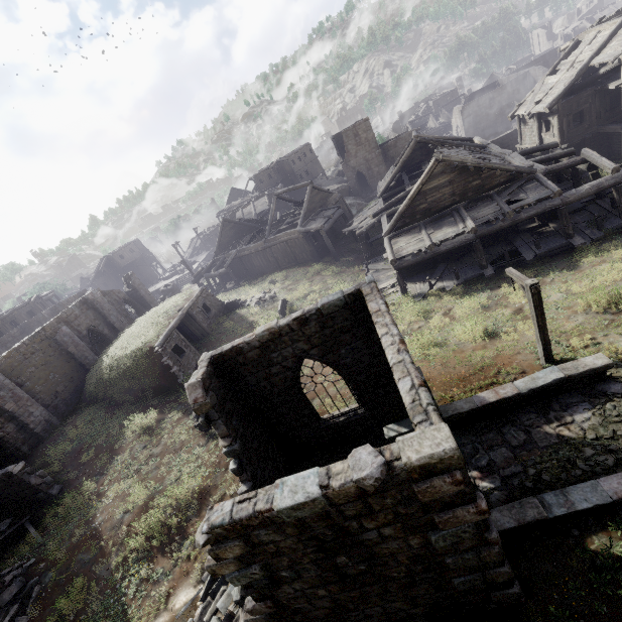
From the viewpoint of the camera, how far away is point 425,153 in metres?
30.3

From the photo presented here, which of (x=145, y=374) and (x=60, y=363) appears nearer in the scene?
(x=145, y=374)

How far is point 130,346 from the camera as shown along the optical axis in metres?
19.8

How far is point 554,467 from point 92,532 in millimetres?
15567

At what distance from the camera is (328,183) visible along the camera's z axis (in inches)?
2215

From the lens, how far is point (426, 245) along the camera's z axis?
60.9ft

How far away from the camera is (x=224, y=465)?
1328cm

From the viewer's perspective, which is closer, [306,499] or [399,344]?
[306,499]

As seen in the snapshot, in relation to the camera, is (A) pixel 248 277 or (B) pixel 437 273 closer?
(B) pixel 437 273

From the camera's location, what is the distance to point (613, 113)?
77.8 ft

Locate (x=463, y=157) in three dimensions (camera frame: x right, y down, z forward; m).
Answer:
(8.41, -8.49, 18.02)

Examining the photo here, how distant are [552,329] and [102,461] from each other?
20.9 meters

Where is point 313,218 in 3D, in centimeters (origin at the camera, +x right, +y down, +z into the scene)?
(16, -889, 3096)

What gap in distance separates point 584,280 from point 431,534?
47.6 feet

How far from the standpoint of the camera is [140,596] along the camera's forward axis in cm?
975

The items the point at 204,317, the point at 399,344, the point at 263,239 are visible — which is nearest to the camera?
the point at 399,344

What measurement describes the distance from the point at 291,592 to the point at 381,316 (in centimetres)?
568

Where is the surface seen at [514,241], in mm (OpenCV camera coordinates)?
(11903, -4084, 19041)

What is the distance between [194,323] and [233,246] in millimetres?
15704

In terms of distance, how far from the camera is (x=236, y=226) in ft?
138

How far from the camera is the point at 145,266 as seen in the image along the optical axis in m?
68.4

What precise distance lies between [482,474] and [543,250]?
13.9 metres

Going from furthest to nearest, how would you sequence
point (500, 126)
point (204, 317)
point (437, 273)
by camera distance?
point (500, 126) → point (204, 317) → point (437, 273)
